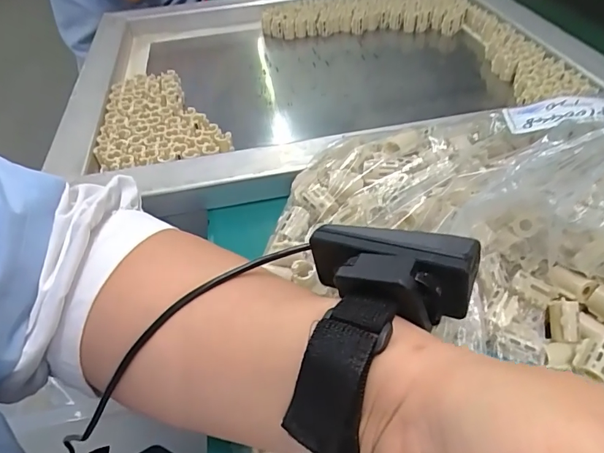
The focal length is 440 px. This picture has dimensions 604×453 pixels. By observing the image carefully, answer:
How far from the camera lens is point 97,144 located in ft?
1.238

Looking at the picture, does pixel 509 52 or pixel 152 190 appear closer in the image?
pixel 152 190

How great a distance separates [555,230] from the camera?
0.790ft

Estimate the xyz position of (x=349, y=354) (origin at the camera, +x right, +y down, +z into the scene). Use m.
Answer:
(0.016, 0.044, 0.153)

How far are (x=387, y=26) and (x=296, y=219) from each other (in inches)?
15.84

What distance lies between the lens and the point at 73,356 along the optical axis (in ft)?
0.730

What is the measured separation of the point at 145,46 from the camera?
23.91 inches

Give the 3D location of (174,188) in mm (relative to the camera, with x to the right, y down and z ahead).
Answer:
(-94, -28, 325)

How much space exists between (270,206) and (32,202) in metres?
0.167

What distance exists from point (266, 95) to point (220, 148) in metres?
0.128

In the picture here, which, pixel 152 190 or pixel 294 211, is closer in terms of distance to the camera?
pixel 294 211

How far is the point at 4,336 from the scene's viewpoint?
206mm

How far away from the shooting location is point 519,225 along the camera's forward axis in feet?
0.817

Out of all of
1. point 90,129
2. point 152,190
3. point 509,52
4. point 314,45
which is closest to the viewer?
point 152,190

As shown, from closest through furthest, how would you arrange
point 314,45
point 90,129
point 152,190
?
point 152,190
point 90,129
point 314,45

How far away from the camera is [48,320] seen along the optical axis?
0.699 feet

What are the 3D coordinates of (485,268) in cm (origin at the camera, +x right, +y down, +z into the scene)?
(10.3, 2.3, 24.8)

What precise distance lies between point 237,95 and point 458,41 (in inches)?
10.86

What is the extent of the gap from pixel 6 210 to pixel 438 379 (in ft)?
0.661

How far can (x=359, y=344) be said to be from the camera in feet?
0.505

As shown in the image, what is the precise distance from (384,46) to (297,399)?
0.497 metres

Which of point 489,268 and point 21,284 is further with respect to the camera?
point 489,268

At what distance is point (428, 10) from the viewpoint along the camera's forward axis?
1.785 feet
